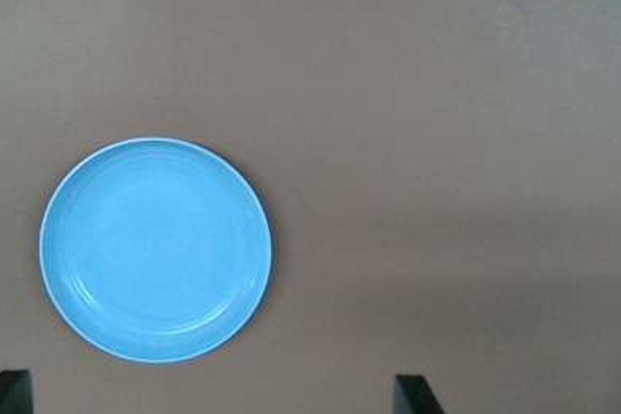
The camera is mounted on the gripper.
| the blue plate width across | 20 cm |
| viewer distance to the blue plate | 54 cm |
